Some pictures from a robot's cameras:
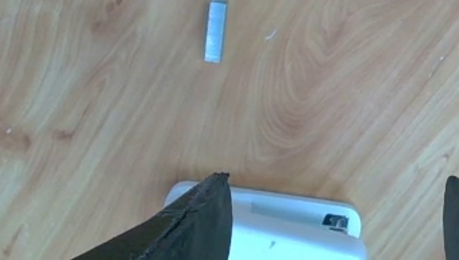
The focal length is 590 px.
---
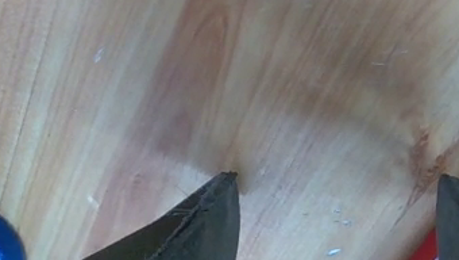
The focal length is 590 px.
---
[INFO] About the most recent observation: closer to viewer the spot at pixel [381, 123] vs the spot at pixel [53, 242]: the spot at pixel [381, 123]
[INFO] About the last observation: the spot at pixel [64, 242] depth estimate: 17.2 centimetres
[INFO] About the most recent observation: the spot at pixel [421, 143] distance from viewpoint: 14.2 centimetres
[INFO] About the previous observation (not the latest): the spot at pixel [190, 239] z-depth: 10.8 centimetres
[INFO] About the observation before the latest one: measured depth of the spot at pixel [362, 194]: 32.2 centimetres
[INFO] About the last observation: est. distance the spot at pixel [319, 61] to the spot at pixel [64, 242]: 8.8 centimetres
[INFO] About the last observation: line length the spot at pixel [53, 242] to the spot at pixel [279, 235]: 6.2 centimetres
